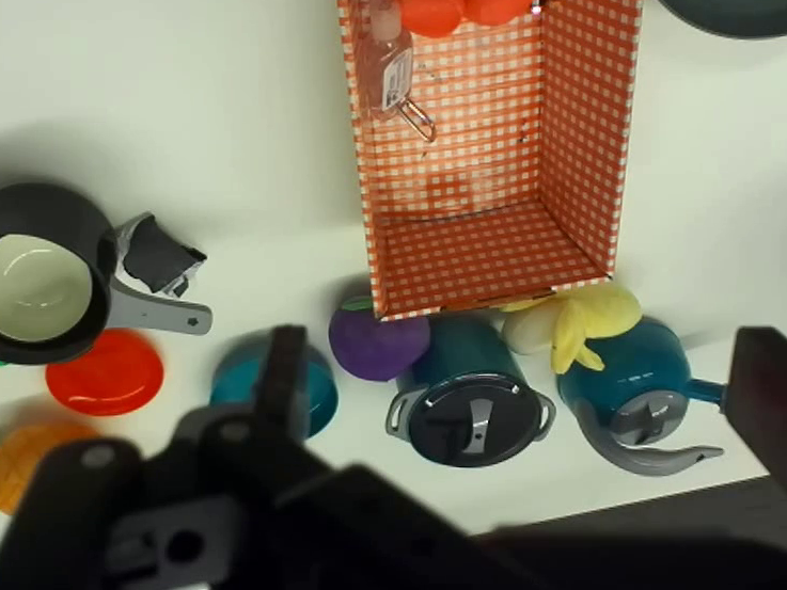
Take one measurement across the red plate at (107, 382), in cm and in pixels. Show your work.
True size ≈ 9.3 cm
Edges: (64, 404), (155, 349)
Apparent size = √((155 - 64)² + (404 - 349)²) = 106 px
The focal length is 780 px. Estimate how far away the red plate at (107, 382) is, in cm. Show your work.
Depth = focal length × true size / apparent size = 780 × 9.3 / 106 = 68.4 cm
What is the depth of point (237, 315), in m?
0.666
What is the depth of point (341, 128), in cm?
58.5
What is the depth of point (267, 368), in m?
0.137
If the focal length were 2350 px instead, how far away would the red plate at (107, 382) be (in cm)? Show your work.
Depth = focal length × true size / apparent size = 2350 × 9.3 / 106 = 206.2 cm
